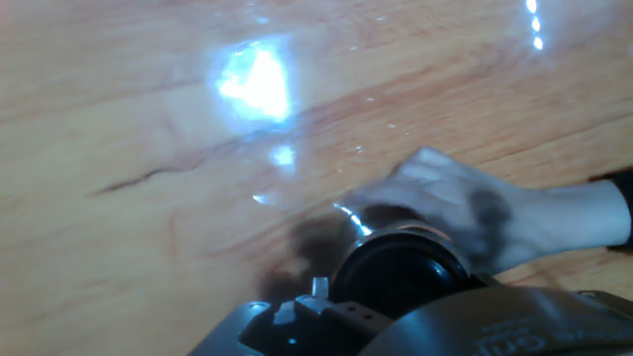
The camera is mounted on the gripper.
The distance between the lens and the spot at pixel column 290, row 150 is 31.4 cm.
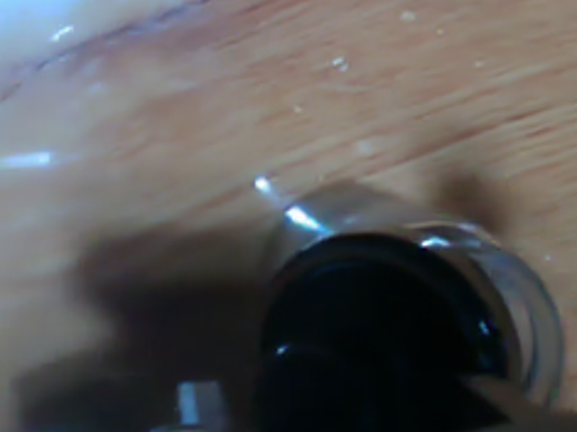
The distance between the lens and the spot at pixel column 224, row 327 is 38.5 cm.
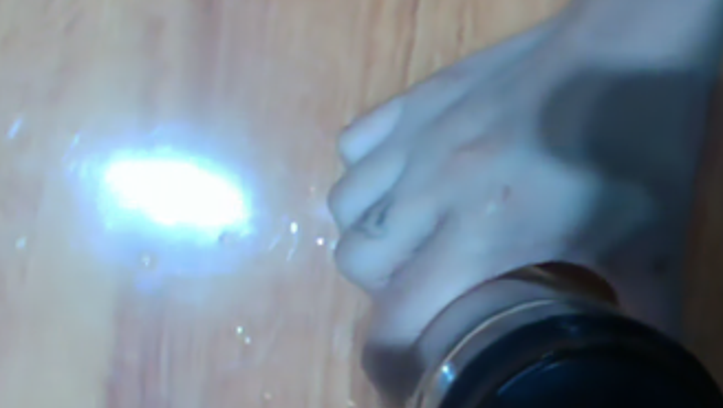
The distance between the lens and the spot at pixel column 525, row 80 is 27.3 cm.
